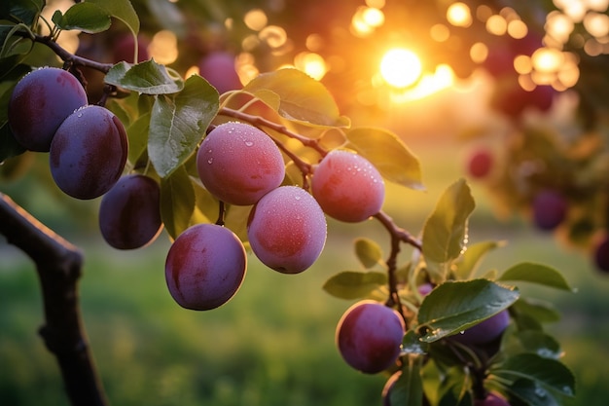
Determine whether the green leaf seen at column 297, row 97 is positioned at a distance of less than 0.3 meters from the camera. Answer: no
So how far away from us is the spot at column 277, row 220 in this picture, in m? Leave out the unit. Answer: 0.563
